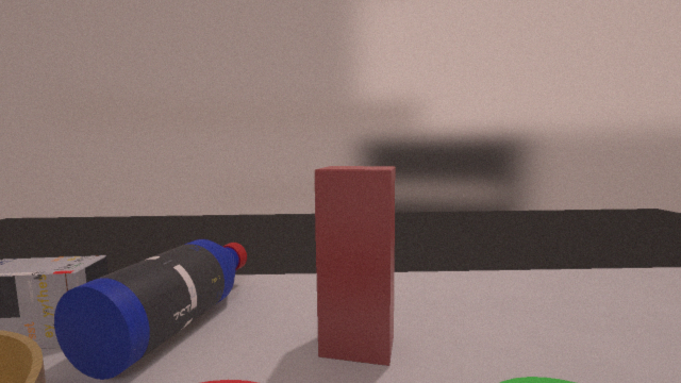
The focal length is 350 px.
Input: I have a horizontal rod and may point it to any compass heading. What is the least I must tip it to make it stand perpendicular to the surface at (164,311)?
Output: 9°
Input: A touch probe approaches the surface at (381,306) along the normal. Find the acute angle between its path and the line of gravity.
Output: 90°
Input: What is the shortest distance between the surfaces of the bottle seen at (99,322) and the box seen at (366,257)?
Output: 10.2 cm
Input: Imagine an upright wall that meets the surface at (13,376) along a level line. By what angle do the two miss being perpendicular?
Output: 86°
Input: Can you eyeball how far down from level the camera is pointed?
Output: 7°
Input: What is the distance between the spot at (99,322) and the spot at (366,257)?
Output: 17.7 cm
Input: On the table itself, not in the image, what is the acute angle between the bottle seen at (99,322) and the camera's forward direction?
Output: 15°
